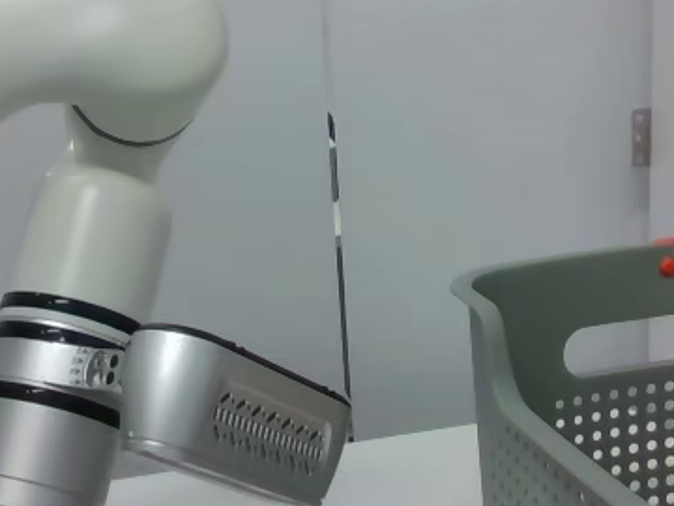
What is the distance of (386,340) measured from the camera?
0.946 m

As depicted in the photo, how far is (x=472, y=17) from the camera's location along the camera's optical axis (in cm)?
88.0

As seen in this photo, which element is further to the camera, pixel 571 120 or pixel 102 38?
pixel 571 120

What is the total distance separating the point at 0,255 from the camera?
86.6 cm

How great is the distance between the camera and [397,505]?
0.751 m

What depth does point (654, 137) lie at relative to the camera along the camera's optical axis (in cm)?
88.8

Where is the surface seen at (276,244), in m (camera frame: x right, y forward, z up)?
(-0.049, 0.909, 0.007)

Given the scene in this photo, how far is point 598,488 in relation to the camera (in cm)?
40.2

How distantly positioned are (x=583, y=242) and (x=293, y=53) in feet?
0.916

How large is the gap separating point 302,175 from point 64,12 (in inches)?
19.28

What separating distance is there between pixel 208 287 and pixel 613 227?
32.6 centimetres

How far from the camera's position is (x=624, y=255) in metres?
0.593

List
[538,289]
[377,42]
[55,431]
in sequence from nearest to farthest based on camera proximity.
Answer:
1. [55,431]
2. [538,289]
3. [377,42]

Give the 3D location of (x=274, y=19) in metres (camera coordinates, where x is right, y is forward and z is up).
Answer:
(-0.048, 0.862, 0.177)

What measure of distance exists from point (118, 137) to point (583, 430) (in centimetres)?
30.0

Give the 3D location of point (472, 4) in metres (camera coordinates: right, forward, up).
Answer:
(0.102, 0.877, 0.188)

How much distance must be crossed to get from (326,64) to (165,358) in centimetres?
50.2

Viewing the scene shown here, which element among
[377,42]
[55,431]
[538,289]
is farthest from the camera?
[377,42]

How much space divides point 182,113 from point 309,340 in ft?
1.681

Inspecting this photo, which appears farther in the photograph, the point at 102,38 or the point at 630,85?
the point at 630,85

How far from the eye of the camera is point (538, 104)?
901mm

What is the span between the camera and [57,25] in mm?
412

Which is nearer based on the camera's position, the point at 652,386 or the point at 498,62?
the point at 652,386
